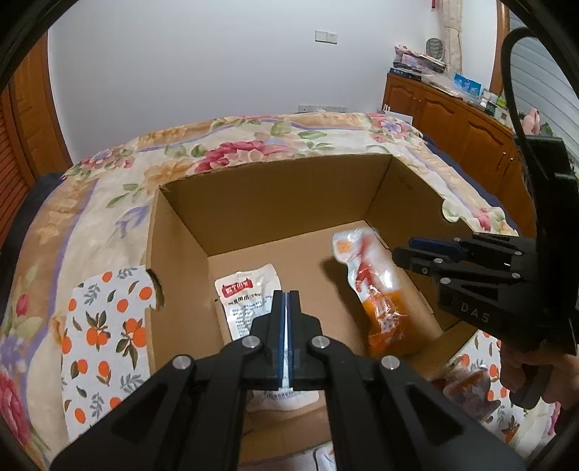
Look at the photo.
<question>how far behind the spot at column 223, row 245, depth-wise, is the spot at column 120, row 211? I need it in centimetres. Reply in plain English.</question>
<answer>9.8 cm farther.</answer>
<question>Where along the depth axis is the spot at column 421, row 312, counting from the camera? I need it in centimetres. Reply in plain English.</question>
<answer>About 24.9 cm from the camera.</answer>
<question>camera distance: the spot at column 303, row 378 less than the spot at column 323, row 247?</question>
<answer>Yes.</answer>
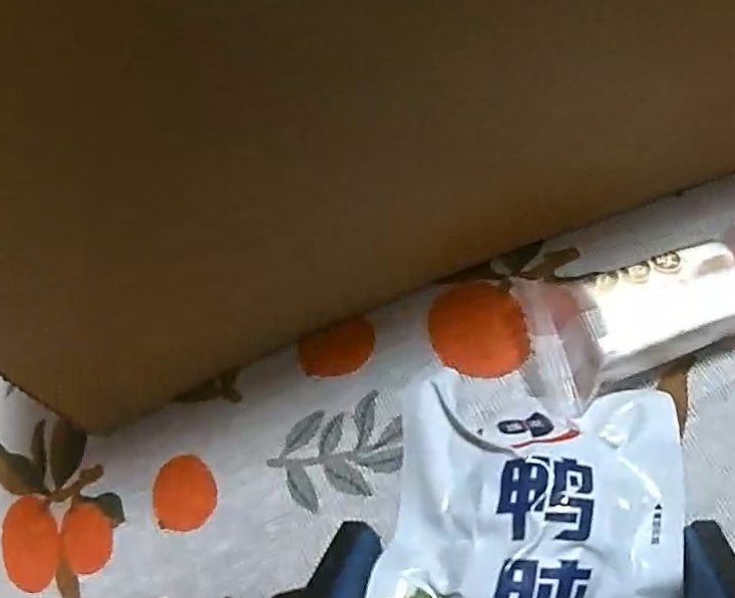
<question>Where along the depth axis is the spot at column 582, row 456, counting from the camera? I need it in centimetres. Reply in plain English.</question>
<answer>About 10.8 cm from the camera.</answer>
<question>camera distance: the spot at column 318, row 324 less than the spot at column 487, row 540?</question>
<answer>No.</answer>
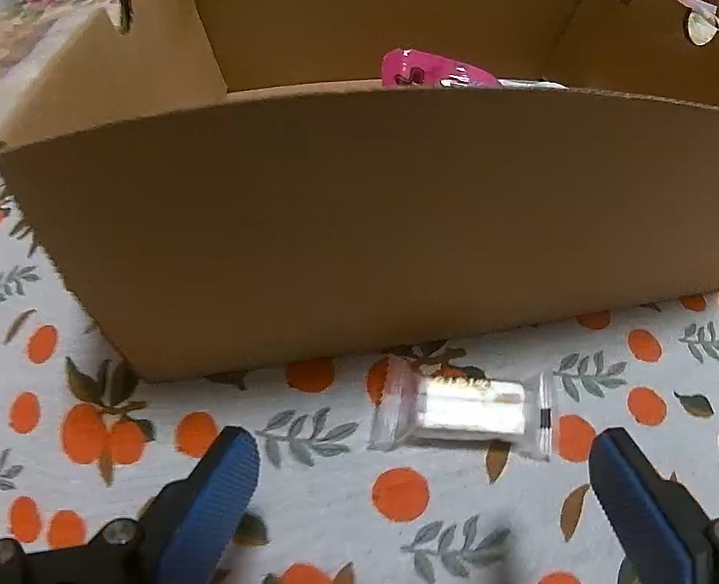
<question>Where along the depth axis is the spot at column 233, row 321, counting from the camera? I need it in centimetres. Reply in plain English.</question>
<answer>About 15.8 cm from the camera.</answer>
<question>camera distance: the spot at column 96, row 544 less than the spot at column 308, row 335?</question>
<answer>Yes.</answer>
